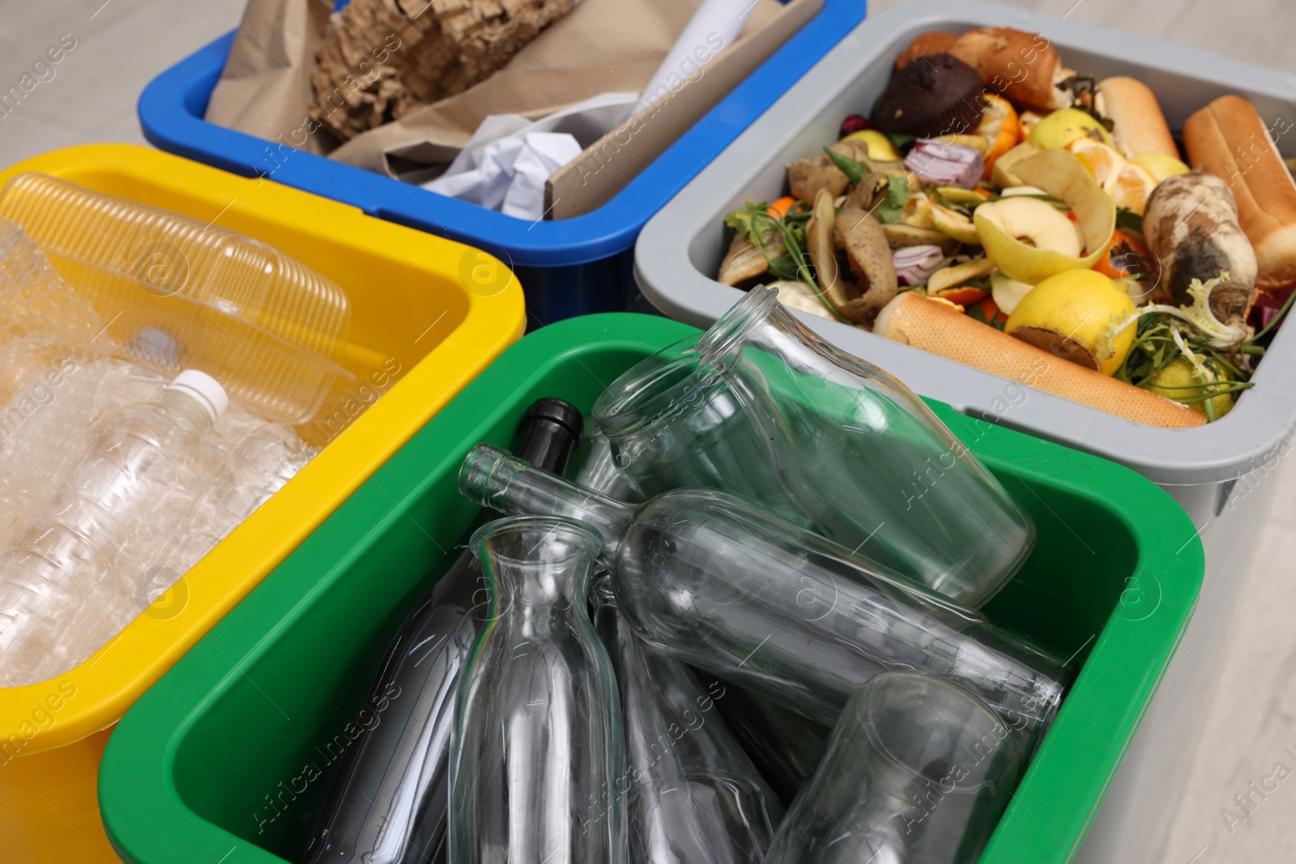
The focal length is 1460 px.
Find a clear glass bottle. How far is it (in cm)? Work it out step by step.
Pixel: (775, 600)
Edge pixels: (459, 481), (1055, 704)
Span in the image = sqrt((1055 - 459)**2 + (704 - 481)**2) = 636 px
Actual span ~ 27.7 cm
Distance from the camera = focal length * actual span / span in the image = 1460 * 27.7 / 636 = 63.6 cm
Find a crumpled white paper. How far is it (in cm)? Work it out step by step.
Pixel: (528, 153)
Edge pixels: (445, 194), (637, 96)
Span in the image = sqrt((637 - 445)**2 + (194 - 96)**2) = 216 px
Actual span ~ 14.4 cm
Distance from the camera = focal length * actual span / span in the image = 1460 * 14.4 / 216 = 97.3 cm
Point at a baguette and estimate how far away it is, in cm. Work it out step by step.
Pixel: (1021, 362)
Edge pixels: (881, 312), (1200, 423)
Span in the image = sqrt((1200 - 881)**2 + (423 - 312)**2) = 338 px
Actual span ~ 19.0 cm
Distance from the camera = focal length * actual span / span in the image = 1460 * 19.0 / 338 = 82.1 cm
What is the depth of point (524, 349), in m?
0.760
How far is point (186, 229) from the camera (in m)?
0.884
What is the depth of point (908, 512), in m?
0.664
